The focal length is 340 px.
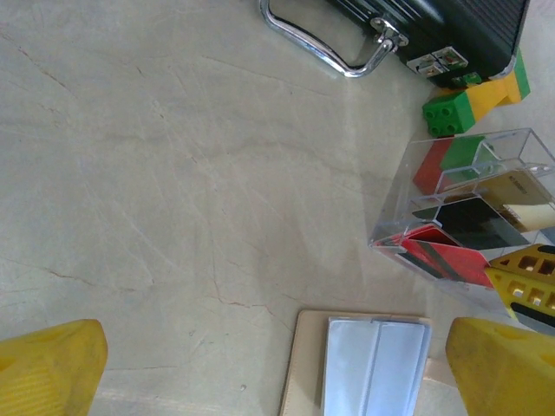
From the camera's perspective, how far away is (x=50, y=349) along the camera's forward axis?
2.84 inches

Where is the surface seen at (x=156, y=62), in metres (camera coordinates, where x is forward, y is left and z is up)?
(0.201, 0.069, 0.087)

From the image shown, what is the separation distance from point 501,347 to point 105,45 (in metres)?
0.219

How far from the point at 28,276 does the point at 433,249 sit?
265 millimetres

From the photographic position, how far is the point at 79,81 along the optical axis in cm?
18.3

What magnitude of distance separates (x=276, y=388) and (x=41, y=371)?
0.221 m

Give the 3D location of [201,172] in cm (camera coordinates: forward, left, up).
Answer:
(21.9, 4.6, 2.4)

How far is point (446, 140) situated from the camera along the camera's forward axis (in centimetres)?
27.8

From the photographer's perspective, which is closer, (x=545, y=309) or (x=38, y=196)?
(x=38, y=196)

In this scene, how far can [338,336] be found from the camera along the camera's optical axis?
0.900ft

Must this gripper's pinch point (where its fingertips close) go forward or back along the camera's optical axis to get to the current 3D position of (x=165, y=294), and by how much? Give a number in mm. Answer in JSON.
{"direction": "forward", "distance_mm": 121}

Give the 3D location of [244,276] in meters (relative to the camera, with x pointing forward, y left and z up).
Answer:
(0.239, 0.020, -0.047)

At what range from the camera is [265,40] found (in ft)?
0.764

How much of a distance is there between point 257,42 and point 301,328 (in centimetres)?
21.1

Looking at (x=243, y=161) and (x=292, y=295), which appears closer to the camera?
(x=243, y=161)

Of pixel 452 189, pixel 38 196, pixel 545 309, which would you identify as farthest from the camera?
pixel 452 189

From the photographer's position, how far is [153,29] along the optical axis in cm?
19.9

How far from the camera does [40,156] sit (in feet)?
0.581

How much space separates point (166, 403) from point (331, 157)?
0.681 feet

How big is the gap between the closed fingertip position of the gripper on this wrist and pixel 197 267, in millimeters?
139

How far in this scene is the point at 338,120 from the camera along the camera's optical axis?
26.7 centimetres

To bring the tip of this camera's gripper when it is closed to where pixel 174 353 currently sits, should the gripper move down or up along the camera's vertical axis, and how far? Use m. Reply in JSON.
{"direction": "down", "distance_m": 0.058}

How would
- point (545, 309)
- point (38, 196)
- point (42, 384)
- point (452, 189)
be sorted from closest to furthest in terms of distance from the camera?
point (42, 384) → point (38, 196) → point (545, 309) → point (452, 189)

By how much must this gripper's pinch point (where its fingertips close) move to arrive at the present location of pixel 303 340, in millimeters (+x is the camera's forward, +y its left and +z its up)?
(173, -23, -67)

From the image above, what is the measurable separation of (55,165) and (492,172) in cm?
27.2

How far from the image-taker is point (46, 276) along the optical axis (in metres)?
0.182
